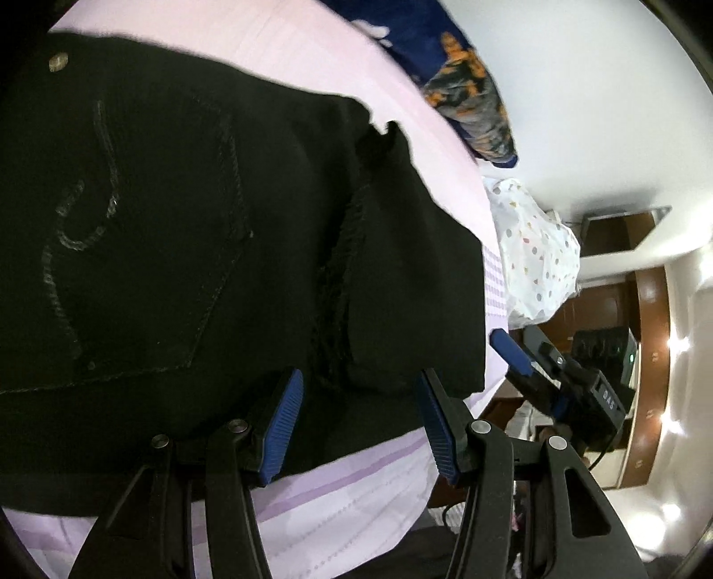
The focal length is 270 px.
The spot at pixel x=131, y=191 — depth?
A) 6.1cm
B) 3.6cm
A)
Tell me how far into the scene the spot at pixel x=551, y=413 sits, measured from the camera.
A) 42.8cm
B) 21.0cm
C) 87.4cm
B)
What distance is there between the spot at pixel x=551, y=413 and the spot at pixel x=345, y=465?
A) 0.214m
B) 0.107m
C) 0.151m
A)
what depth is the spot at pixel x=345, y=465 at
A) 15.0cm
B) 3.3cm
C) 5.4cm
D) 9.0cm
A)
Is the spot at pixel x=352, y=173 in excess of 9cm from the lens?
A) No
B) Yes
B)
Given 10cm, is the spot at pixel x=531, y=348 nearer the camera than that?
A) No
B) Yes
A)
